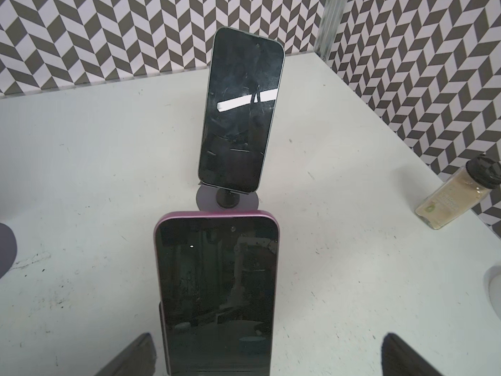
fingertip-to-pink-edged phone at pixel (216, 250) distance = 2.4 in
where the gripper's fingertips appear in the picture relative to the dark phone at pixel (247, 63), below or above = below
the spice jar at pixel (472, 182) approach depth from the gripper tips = 8.5 in
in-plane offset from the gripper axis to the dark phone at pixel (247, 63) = left: 0.5 in, up: 4.0 in
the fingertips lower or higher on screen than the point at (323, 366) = higher
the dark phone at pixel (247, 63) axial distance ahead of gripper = 8.3 in
